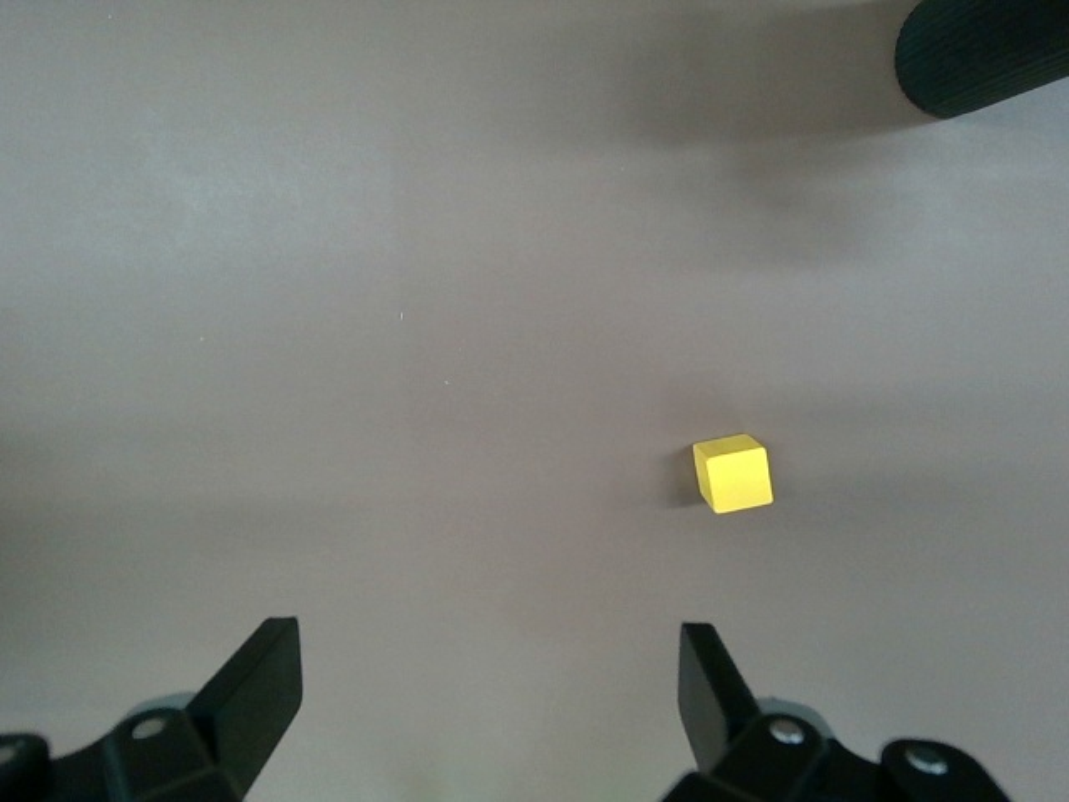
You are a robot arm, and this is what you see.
Q: How wide is the block at pixel (734, 475), for grasping purposes? Tell me briefly.
A: 0.057 m wide.
Q: Please report the distance between the lens and the block at pixel (734, 475). Tell me briefly.
A: 0.529 m or so.
